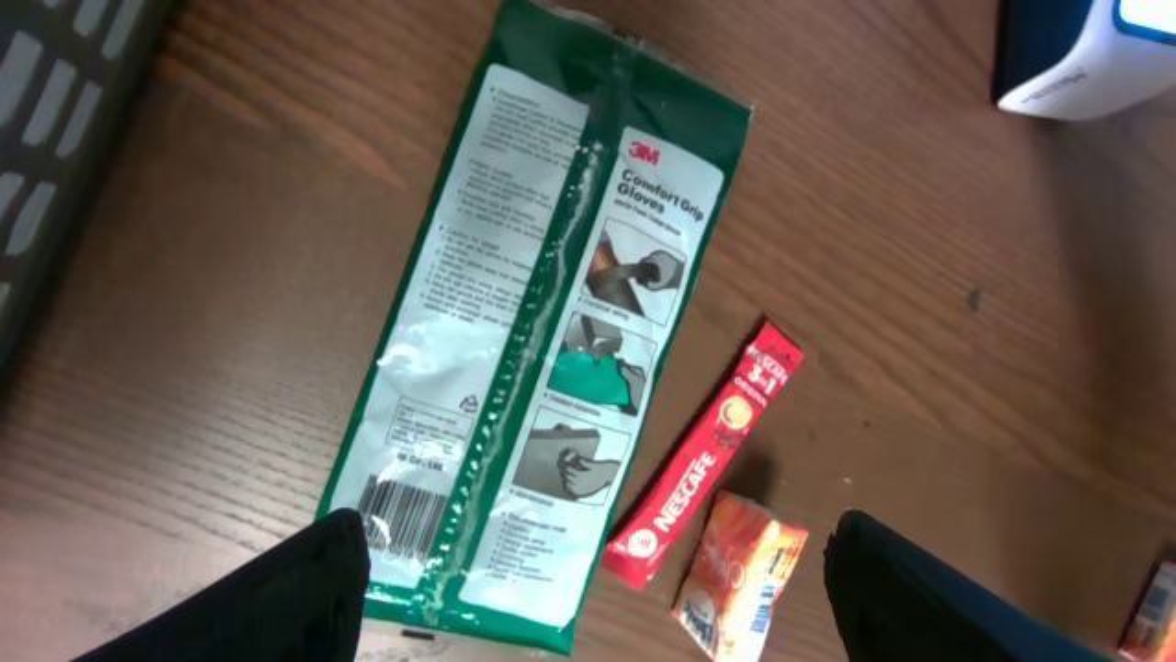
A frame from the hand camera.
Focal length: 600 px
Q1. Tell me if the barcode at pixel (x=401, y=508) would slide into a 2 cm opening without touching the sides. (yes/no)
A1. no

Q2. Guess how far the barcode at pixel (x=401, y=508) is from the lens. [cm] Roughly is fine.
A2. 27 cm

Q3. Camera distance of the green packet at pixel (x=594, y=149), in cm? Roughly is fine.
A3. 28 cm

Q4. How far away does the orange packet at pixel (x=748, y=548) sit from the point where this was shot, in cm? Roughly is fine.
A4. 29 cm

